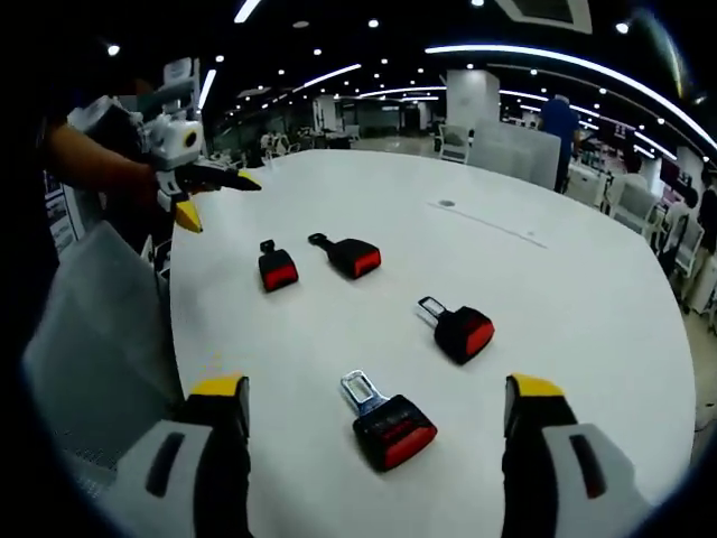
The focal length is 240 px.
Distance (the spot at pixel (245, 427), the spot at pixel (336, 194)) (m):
0.615
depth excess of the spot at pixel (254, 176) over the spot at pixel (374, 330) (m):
0.785
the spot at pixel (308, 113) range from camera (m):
5.358
